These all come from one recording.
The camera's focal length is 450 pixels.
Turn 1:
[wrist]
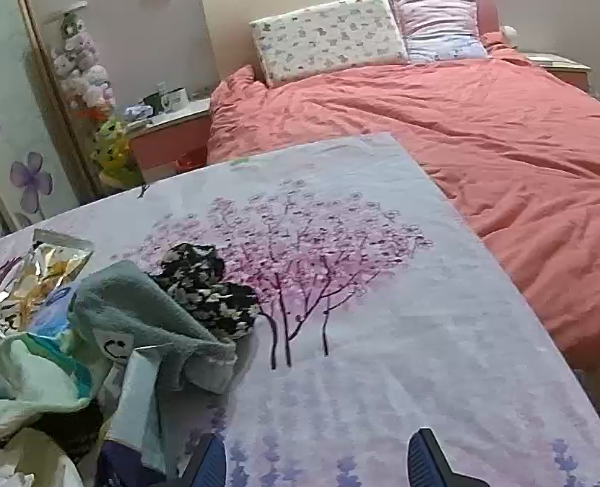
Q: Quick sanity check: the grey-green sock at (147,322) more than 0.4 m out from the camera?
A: no
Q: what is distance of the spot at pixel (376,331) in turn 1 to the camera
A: approximately 0.226 m
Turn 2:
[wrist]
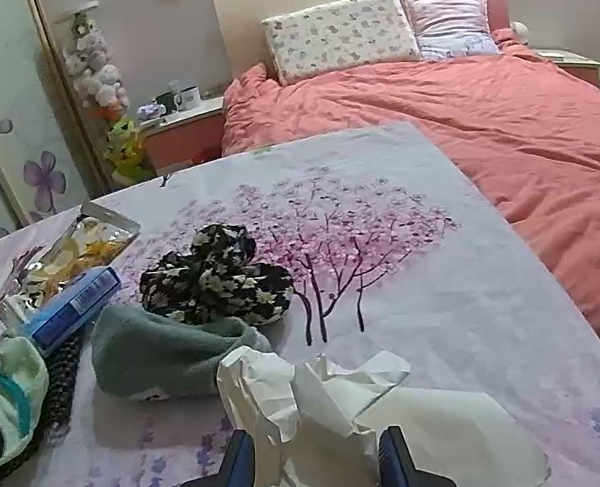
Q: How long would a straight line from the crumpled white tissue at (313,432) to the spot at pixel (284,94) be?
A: approximately 1.714 m
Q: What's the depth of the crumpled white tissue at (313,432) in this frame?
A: approximately 0.103 m
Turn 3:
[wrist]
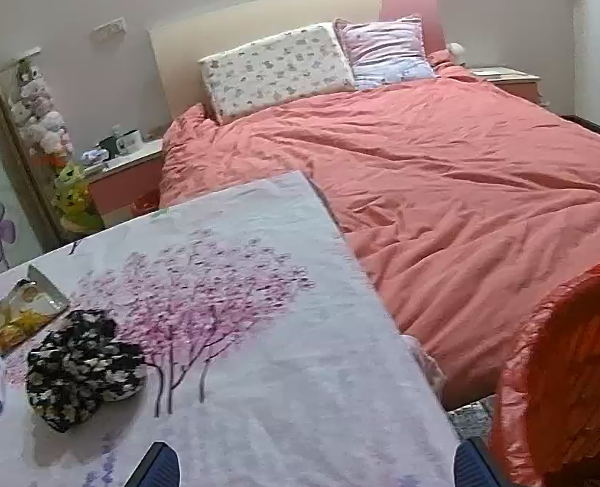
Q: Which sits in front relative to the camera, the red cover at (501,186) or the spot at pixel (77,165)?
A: the red cover at (501,186)
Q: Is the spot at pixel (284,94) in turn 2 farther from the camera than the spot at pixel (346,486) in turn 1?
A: yes
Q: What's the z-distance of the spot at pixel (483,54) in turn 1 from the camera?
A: approximately 1.866 m
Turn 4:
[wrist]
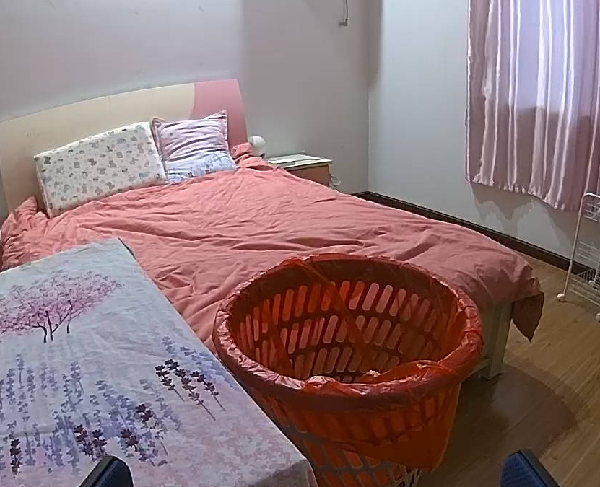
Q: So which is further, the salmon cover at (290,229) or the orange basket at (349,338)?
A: the salmon cover
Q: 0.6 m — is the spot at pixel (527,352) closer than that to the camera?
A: no
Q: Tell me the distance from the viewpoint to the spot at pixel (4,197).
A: approximately 1.994 m
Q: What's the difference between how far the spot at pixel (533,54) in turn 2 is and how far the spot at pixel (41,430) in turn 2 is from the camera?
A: approximately 1.521 m
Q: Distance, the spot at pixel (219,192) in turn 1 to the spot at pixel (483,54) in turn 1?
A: approximately 1.930 m
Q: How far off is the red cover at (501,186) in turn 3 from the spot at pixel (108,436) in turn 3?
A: approximately 0.969 m
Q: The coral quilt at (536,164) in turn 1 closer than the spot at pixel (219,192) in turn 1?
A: no
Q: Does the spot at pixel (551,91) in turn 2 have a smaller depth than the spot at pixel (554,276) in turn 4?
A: yes
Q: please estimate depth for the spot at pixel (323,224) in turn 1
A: approximately 0.326 m
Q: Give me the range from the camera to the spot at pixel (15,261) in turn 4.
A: approximately 1.415 m
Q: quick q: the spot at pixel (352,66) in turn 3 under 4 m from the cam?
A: yes
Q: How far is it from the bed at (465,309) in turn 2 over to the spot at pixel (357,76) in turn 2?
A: approximately 1.718 m
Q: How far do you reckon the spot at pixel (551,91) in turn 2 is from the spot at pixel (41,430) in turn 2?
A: approximately 1.683 m
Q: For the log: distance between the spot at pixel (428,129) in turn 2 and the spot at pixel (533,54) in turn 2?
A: approximately 1.065 m
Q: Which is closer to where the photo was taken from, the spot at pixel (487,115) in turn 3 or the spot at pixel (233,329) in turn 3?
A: the spot at pixel (233,329) in turn 3
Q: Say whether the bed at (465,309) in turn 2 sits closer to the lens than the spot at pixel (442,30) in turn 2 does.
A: yes
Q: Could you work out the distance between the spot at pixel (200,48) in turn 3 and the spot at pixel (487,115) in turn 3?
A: approximately 1.336 m
